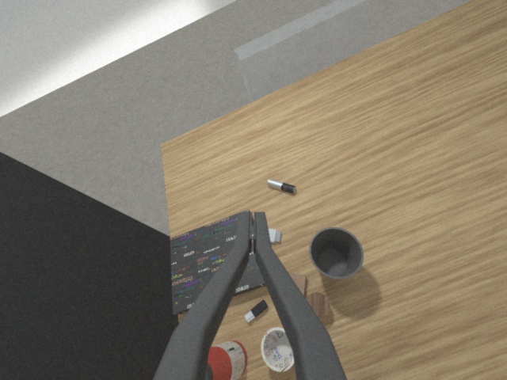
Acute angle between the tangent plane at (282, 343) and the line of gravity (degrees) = 90°
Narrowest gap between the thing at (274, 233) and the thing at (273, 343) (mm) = 144 millimeters
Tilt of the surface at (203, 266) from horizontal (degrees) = 0°
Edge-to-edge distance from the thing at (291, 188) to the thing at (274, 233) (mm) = 90 millimeters
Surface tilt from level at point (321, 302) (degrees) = 0°
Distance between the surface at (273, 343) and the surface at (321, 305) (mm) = 100 millimeters
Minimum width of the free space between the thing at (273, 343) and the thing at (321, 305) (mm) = 44 millimeters
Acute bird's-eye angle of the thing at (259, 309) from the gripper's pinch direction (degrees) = 36°
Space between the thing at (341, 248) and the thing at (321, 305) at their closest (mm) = 29 millimeters
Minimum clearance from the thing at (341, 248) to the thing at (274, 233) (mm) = 74 millimeters
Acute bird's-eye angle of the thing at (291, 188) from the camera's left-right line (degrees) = 28°
